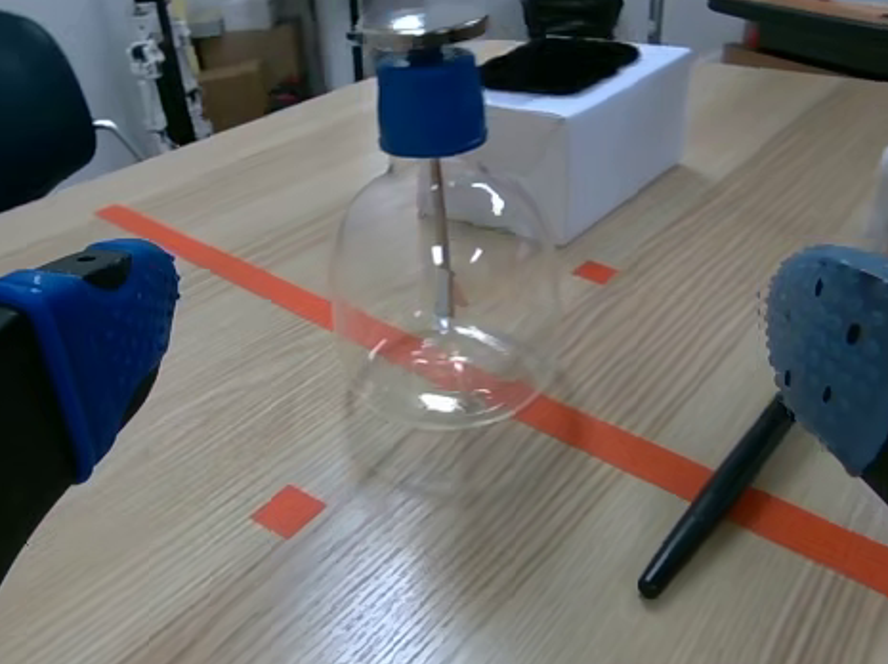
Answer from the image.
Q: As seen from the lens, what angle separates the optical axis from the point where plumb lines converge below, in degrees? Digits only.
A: 56
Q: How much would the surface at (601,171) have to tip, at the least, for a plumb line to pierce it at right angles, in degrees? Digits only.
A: 90
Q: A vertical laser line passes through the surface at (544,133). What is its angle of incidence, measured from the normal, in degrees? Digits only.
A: 89
